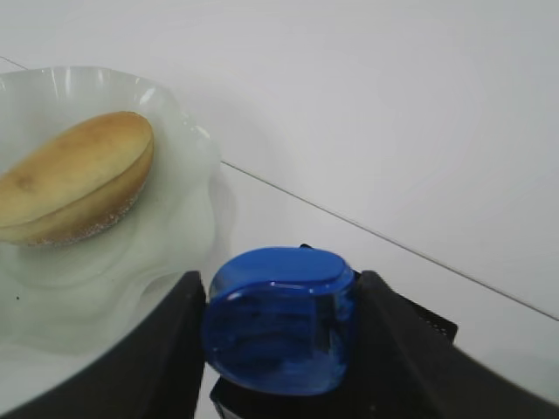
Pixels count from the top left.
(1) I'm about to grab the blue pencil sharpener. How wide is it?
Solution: ~3.7cm.
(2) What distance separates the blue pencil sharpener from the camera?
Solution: ~10.7cm.
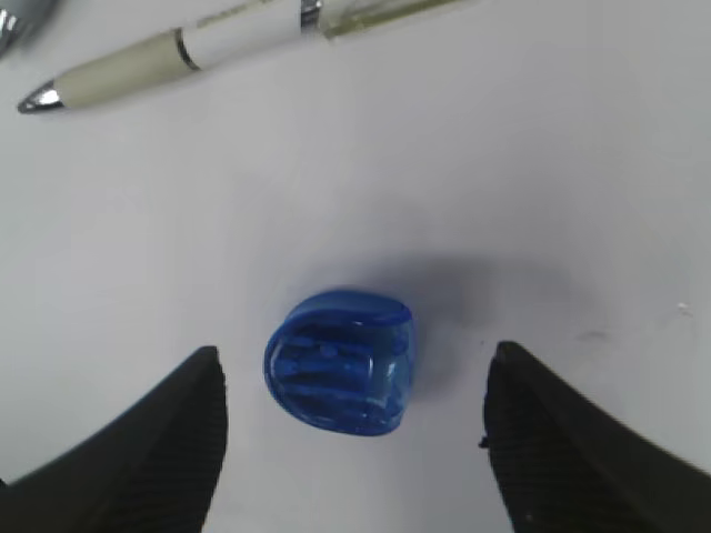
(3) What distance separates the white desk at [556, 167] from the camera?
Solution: ~14.5cm.
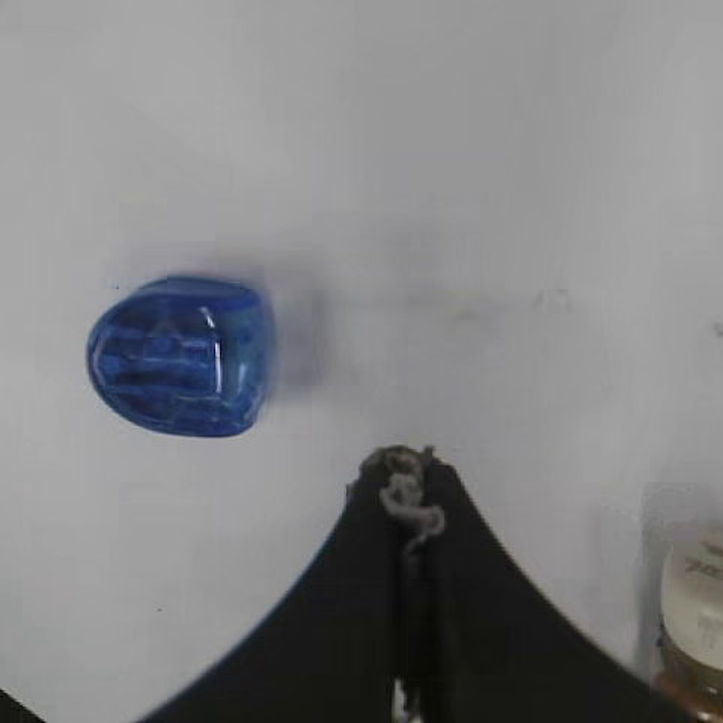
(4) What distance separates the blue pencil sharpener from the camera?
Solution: ~17.7cm.
